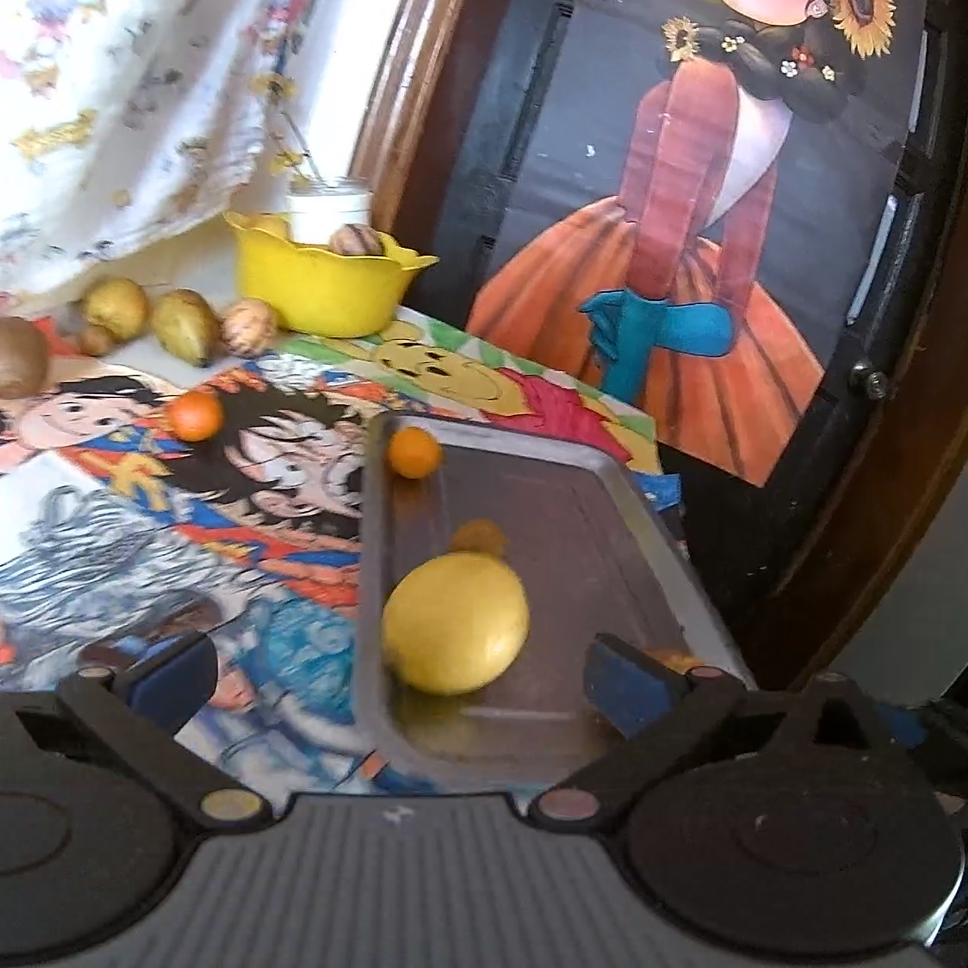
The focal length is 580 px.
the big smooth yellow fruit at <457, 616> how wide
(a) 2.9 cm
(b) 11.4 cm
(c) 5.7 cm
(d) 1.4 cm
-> c
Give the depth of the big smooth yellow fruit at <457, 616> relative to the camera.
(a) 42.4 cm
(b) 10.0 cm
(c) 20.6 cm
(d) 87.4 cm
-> c
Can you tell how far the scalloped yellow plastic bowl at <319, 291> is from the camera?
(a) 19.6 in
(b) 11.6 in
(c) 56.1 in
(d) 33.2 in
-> a
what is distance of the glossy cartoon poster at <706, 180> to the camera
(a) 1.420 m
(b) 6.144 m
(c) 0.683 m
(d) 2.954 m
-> c
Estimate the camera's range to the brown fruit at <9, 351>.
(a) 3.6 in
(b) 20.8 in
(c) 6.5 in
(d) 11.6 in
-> d
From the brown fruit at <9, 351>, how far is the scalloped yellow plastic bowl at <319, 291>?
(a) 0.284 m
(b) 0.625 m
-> a
